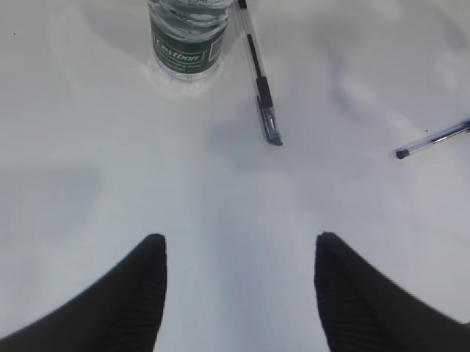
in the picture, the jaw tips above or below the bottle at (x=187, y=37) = below
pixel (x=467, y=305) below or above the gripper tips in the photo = below
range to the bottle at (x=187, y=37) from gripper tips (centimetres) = 18.7
